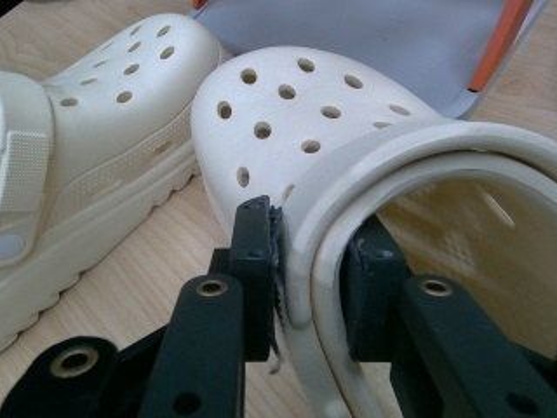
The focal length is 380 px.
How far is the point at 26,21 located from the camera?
1.346 feet

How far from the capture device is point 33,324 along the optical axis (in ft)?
0.71

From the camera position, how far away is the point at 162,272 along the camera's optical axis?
0.21 meters

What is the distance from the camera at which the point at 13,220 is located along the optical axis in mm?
174

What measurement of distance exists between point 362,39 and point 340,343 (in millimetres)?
229

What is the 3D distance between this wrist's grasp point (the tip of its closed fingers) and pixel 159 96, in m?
0.13

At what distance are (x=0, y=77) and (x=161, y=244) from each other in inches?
4.46

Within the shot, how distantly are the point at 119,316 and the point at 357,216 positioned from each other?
17.3cm

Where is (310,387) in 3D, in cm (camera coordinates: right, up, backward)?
(0.7, -4.1, -8.6)

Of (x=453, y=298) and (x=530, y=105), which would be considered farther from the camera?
(x=530, y=105)

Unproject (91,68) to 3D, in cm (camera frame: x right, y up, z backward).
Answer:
(-10.7, 8.0, -21.3)

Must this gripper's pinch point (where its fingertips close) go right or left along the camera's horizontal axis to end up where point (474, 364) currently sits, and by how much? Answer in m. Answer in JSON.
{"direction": "right", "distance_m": 0.020}

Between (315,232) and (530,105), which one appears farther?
(530,105)

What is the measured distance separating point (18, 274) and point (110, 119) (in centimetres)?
9.4

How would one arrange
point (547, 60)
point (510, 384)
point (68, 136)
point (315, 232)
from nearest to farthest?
point (510, 384) → point (315, 232) → point (68, 136) → point (547, 60)

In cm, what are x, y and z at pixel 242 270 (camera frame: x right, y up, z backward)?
(-0.7, -1.2, -7.5)

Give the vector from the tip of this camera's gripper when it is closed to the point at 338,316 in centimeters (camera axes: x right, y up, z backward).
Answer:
(0.7, -1.7, 2.9)

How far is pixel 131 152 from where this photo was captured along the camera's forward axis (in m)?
0.20

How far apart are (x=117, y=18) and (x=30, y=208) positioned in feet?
0.89

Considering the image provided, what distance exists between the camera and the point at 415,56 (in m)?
0.24

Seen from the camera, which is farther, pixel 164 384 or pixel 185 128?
pixel 185 128

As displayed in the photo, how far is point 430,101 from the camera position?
0.708 feet

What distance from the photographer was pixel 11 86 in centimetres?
16.6

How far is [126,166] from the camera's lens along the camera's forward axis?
0.676 ft

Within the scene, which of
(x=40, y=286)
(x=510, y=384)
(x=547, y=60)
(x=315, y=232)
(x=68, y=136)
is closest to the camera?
(x=510, y=384)

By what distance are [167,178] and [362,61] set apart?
0.14 meters

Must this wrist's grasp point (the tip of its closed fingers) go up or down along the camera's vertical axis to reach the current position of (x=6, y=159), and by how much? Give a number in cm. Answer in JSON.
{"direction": "up", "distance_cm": 2.8}
